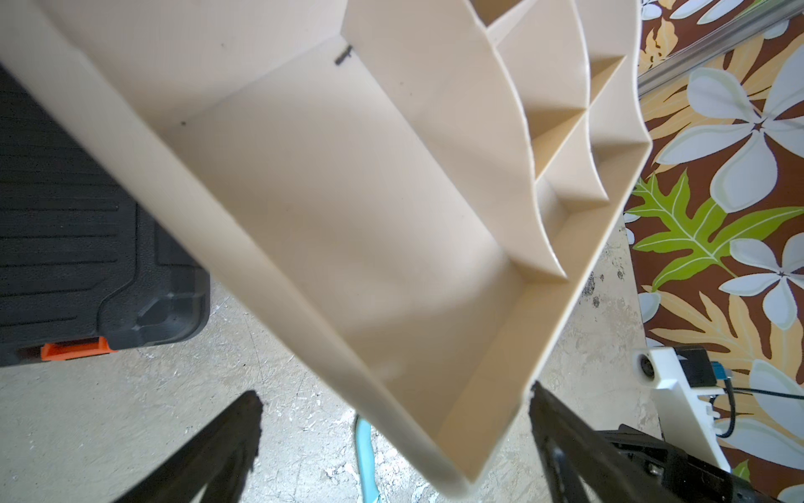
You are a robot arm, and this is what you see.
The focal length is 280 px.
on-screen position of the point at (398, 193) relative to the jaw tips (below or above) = above
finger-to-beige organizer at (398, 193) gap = 7.6 cm
